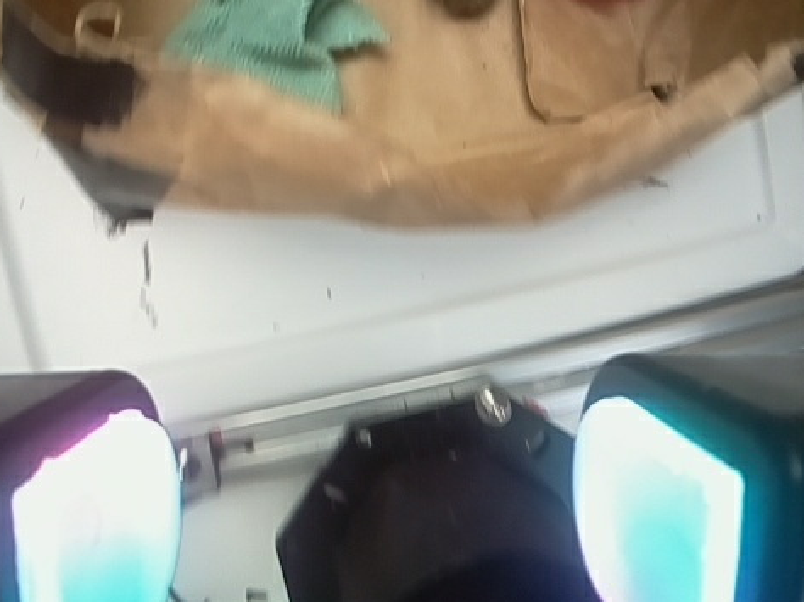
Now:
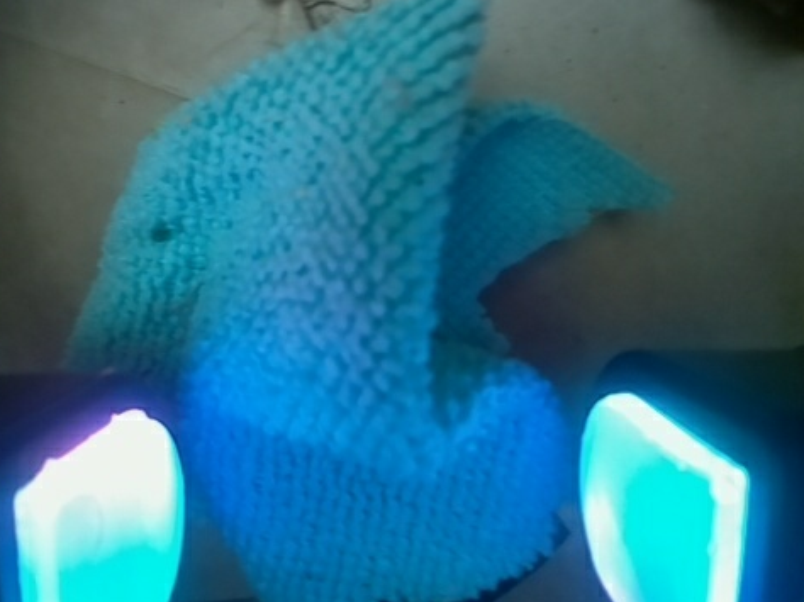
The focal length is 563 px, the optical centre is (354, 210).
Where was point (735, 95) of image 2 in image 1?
[425, 28]
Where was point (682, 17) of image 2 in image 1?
out of view
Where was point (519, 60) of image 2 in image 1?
out of view
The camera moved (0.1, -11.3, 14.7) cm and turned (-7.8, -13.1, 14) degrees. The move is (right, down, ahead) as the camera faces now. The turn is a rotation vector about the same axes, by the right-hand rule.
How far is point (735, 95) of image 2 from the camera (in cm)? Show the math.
In image 1: (425, 28)
Lens distortion: too large to triangulate
Estimated depth: about 8.9 cm
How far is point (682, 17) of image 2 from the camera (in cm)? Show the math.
In image 1: out of view, so can't triangulate
Estimated depth: about 8.9 cm
